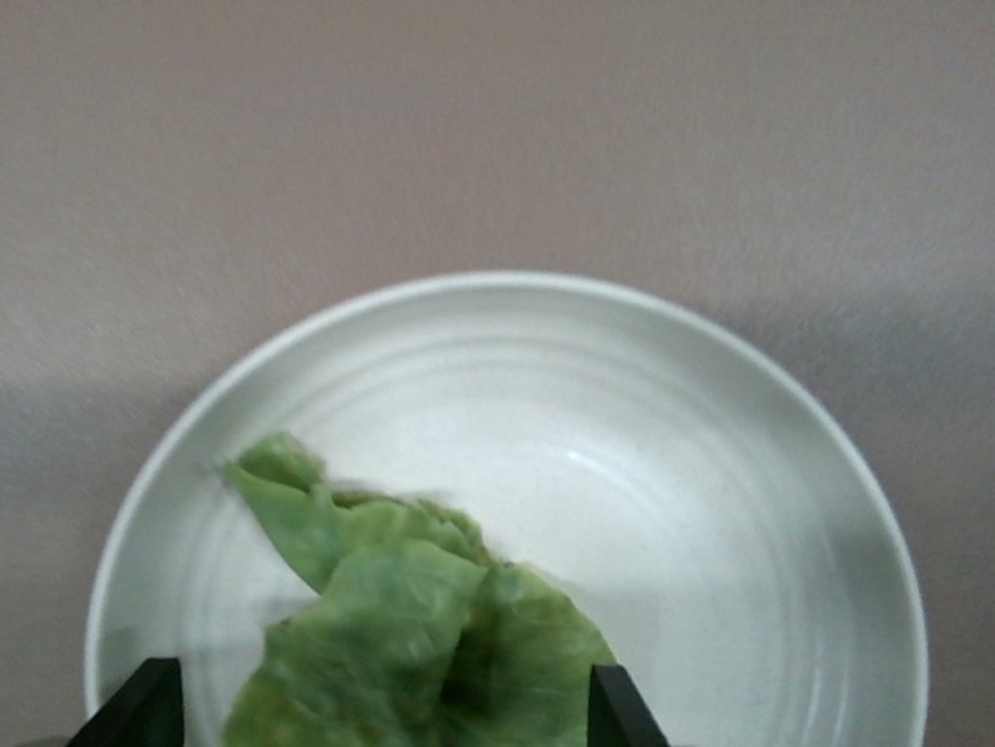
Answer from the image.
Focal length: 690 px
gap fingertips the wrinkled green lettuce at pixel (409, 689) = 8 mm
axial distance tip to the plate at pixel (744, 501) = 13 mm
end effector lateral offset to the plate at pixel (744, 501) = 90 mm right
EE-frame vertical error the plate at pixel (744, 501) = 45 mm up
